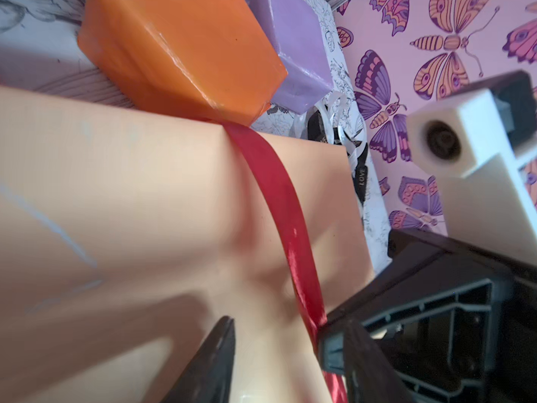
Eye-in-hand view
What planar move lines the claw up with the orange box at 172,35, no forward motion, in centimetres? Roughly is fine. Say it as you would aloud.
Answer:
left nine centimetres, up ten centimetres
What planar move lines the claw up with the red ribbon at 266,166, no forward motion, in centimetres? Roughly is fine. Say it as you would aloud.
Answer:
left one centimetre, up four centimetres
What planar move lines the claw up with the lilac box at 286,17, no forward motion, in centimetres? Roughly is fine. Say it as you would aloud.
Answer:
left one centimetre, up twelve centimetres
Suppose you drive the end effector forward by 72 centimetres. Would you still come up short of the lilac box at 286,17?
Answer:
nope
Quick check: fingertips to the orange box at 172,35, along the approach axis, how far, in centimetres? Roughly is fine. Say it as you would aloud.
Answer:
fifteen centimetres
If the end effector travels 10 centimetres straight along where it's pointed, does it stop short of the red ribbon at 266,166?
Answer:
nope
